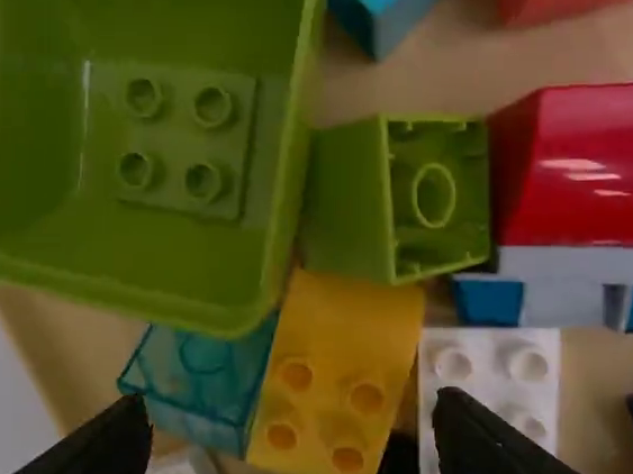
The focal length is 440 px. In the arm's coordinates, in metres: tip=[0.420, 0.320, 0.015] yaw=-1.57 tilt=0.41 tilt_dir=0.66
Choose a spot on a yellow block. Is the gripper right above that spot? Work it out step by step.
Yellow block: at (346, 376)
Where the gripper would land: (307, 388)
Gap right in the image ≈ 0.009 m
Gap up in the image ≈ 0.004 m
Image right, in the arm's axes = (cos(yaw), sin(yaw)) = (cos(-1.57), sin(-1.57)) = (0.001, -1.000)
Image up, in the arm's axes = (-sin(yaw), cos(yaw)) = (1.000, 0.001)
Move = gap right · image right + gap up · image up = 0.009 · (0.001, -1.000) + 0.004 · (1.000, 0.001) = (0.004, -0.009) m
New position = tip + move = (0.420, 0.320) + (0.004, -0.009) = (0.424, 0.311) m
Length of the move = √(0.004² + (-0.009)²) = 0.010 m
Lined up (within 0.02 m)? 0.010 < 0.02, so yes
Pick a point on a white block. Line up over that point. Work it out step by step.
White block: at (489, 391)
Where the gripper would land: (307, 388)
Gap right in the image ≈ 0.043 m
Gap up in the image ≈ -0.001 m
Image right, in the arm's axes = (cos(yaw), sin(yaw)) = (cos(-1.57), sin(-1.57)) = (0.001, -1.000)
Image up, in the arm's axes = (-sin(yaw), cos(yaw)) = (1.000, 0.001)
Move = gap right · image right + gap up · image up = 0.043 · (0.001, -1.000) + (-0.001) · (1.000, 0.001) = (-0.001, -0.043) m
New position = tip + move = (0.420, 0.320) + (-0.001, -0.043) = (0.419, 0.277) m
Length of the move = √((-0.001)² + (-0.043)²) = 0.043 m
Already lined up (within 0.02 m)? 0.043 ≥ 0.02, so no
